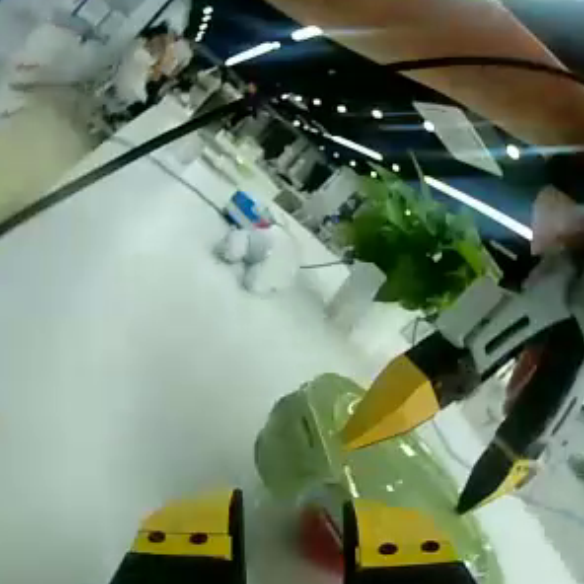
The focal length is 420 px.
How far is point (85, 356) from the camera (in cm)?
19.9
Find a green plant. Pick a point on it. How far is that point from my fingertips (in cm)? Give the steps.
Where the fingertips would meet: at (349, 469), depth ≈ 12.8 cm
Green plant: at (425, 245), depth ≈ 66.3 cm
Forward = object depth - fingertip depth = 66.3 - 12.8 = 53.5 cm
Right of the fingertips ≈ 16.9 cm
Down from the fingertips ≈ -14.3 cm
Straight-line distance = sqrt(forward^2 + right^2 + down^2) = sqrt(53.5^2 + 16.9^2 + (-14.3)^2) = 57.9 cm
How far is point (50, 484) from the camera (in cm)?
12.4
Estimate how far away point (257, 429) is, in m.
0.286
